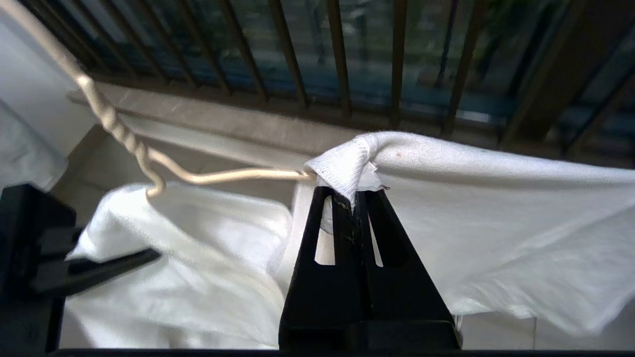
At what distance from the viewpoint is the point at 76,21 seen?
1.099m

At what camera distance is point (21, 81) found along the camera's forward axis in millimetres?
1214

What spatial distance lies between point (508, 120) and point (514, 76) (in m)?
0.114

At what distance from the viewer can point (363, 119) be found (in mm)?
870

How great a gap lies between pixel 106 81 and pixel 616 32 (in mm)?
1526

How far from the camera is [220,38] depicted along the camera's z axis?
88.6 centimetres

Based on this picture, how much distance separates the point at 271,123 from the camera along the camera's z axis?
99.0cm

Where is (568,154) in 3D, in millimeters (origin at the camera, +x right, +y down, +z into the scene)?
(546, -59, 702)

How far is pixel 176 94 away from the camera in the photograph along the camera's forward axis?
1.139 metres

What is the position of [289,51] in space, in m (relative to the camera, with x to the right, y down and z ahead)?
(-0.072, -0.310, 0.771)

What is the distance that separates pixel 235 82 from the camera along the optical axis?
3.329 feet

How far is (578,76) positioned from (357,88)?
460mm

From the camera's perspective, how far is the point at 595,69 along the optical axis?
56.7cm

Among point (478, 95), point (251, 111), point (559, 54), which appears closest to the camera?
point (559, 54)

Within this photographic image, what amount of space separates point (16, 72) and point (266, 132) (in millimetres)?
1030

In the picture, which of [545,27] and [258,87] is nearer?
[545,27]

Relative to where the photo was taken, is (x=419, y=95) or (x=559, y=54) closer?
(x=559, y=54)

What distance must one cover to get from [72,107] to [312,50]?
1201mm

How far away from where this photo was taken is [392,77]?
0.733 m

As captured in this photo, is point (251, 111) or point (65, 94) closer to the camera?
point (251, 111)

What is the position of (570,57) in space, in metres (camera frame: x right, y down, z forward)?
(0.430, -0.213, 0.549)

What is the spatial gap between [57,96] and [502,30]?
160.4 centimetres

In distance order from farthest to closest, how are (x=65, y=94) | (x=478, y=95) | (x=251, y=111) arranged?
(x=65, y=94) → (x=251, y=111) → (x=478, y=95)
